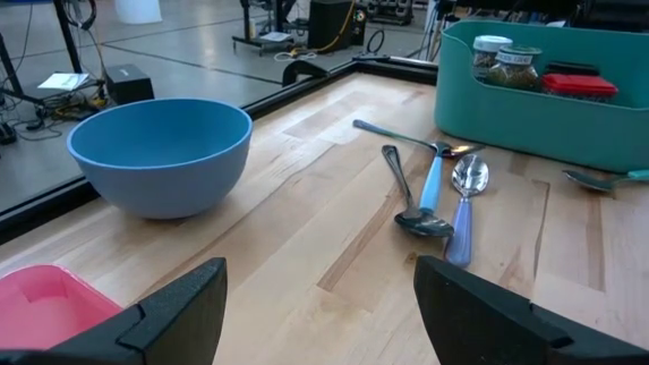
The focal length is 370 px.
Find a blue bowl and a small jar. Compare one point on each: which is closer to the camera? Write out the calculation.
Blue bowl: pixel (159, 151), depth ~ 37.3 cm
Small jar: pixel (511, 74), depth ~ 42.2 cm
Depths: 37.3 < 42.2
Closer to the camera: blue bowl
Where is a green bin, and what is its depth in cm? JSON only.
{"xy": [582, 132], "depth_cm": 39.0}
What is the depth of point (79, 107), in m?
2.975
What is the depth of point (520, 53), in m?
0.418
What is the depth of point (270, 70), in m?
3.872
